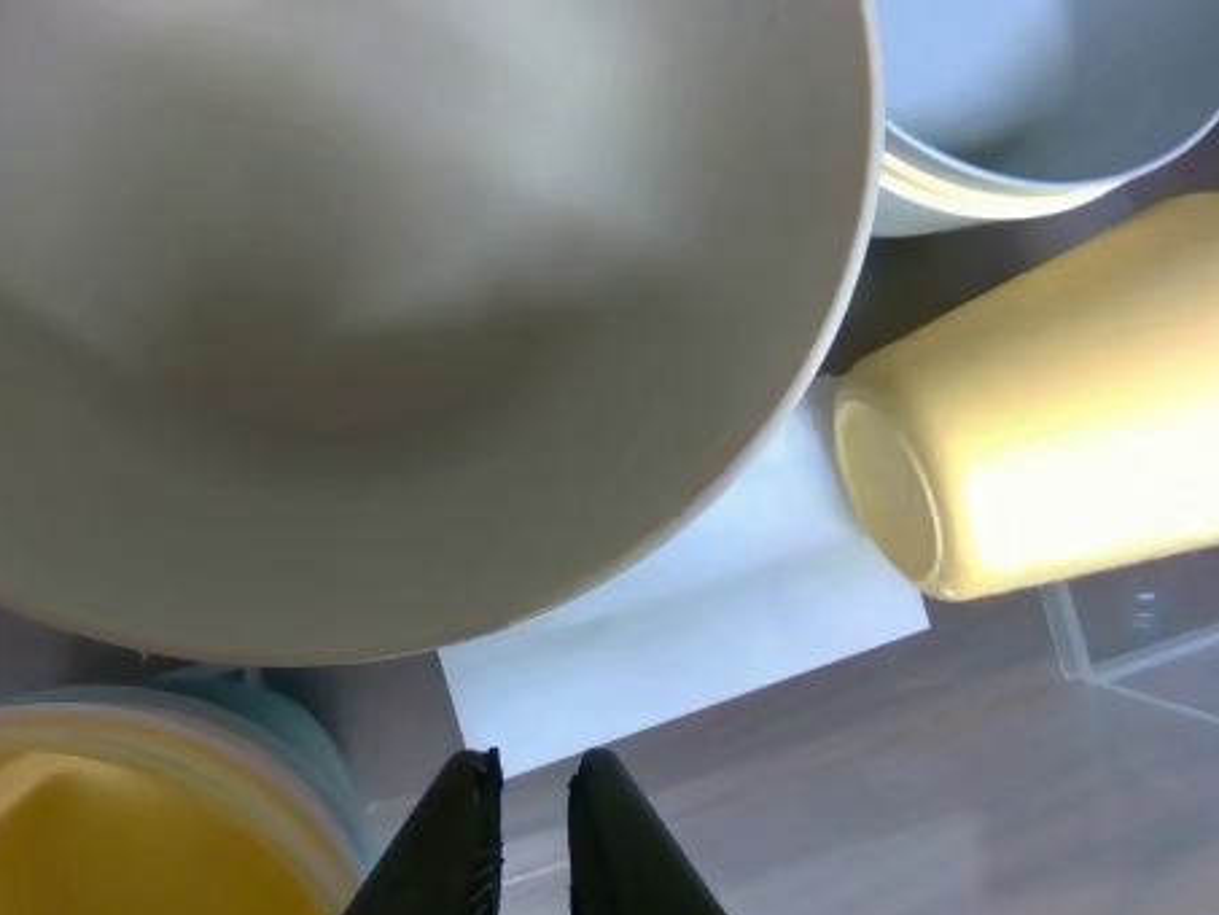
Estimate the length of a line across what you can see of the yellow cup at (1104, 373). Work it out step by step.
Real size ≈ 6.6 cm
Opposite edges: (1076, 250), (1148, 559)
Size in pixels = √((1148 - 1076)² + (559 - 250)²) = 317 px
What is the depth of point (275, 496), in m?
0.159
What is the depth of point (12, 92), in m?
0.159
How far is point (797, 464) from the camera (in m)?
0.230
